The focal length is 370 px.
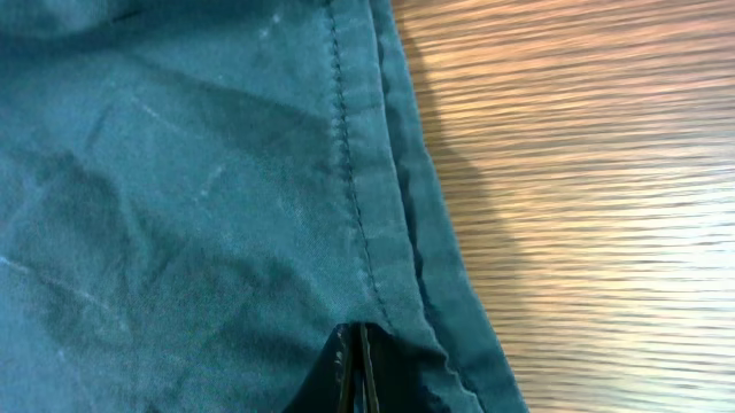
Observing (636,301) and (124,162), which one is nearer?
(636,301)

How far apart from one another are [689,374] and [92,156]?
0.565 ft

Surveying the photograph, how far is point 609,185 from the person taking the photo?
86 mm

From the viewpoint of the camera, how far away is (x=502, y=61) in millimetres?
90

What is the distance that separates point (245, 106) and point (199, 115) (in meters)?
0.01

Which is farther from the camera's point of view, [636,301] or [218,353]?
[218,353]

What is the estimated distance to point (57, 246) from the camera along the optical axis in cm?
12.3

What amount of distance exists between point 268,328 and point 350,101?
0.07 meters

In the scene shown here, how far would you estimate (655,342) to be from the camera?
8.5 cm

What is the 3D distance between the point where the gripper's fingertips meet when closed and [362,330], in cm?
0.9

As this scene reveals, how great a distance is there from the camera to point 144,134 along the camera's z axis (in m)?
0.11

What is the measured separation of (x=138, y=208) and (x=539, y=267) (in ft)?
0.38

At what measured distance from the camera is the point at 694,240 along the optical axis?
0.269 ft

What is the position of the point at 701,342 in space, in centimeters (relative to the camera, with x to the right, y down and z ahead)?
(7.5, 3.1, 8.2)

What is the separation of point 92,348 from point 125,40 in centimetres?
9.9

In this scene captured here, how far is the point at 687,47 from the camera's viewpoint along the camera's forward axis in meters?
0.08

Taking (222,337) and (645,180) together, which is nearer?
(645,180)

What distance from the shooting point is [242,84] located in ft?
0.34

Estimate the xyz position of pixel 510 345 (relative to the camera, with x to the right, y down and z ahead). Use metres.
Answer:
(0.036, 0.035, 0.092)

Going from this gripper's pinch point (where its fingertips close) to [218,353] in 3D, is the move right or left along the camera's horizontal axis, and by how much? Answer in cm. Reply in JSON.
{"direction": "left", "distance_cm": 4.2}

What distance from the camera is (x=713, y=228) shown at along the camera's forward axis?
81 millimetres

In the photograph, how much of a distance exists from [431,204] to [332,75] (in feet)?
0.14

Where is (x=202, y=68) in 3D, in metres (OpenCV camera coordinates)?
(-0.047, -0.040, 0.108)

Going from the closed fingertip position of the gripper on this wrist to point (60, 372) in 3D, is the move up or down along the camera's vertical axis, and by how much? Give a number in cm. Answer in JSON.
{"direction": "down", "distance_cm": 2.2}

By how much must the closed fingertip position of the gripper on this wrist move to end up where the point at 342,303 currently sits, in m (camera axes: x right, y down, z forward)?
(-0.005, -0.009, 0.002)
